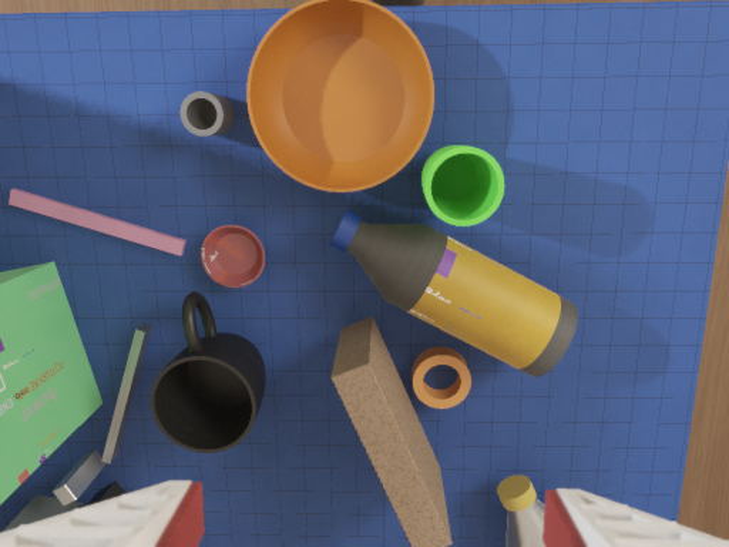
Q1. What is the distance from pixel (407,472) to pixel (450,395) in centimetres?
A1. Approximately 9.7 cm.

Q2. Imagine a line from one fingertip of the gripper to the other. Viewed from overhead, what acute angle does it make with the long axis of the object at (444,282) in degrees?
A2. Approximately 27°.

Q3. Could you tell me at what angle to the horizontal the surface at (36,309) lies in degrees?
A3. Approximately 90°.

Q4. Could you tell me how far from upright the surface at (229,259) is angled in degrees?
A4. Approximately 90°.

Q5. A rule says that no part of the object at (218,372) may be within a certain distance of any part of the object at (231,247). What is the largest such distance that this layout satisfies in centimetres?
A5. Approximately 1.6 cm.

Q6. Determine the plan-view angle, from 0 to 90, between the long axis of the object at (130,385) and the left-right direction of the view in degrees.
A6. Approximately 71°.

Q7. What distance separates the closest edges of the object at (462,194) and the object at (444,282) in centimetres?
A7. Approximately 1.5 cm.

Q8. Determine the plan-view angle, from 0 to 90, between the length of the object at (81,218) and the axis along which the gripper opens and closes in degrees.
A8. Approximately 16°.

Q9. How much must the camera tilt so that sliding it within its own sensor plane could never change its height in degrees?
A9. Approximately 15°.

